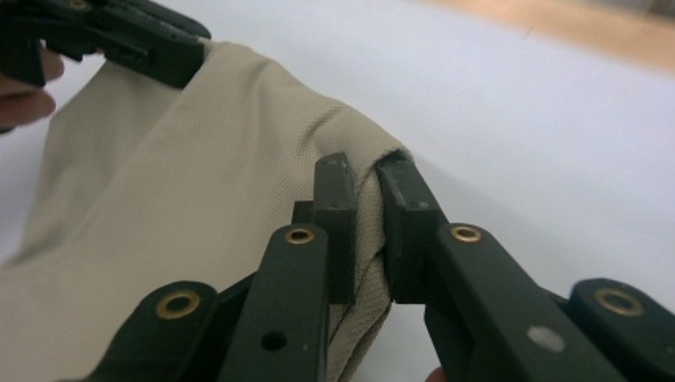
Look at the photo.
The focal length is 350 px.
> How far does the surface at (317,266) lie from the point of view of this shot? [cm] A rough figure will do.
6 cm
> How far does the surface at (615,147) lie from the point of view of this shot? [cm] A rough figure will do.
20 cm
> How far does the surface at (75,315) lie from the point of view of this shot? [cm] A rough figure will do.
16 cm
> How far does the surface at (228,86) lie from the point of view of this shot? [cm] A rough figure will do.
15 cm
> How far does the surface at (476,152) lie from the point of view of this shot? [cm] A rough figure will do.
21 cm
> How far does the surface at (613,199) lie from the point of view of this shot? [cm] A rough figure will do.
18 cm
